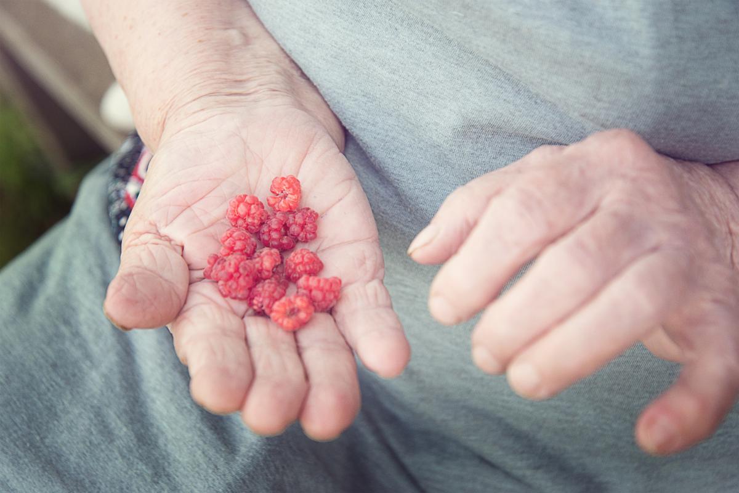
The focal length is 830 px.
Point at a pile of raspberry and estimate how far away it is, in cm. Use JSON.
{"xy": [269, 259], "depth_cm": 35.2}
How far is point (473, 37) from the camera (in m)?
0.335
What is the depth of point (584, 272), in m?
0.264
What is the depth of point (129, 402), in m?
0.365
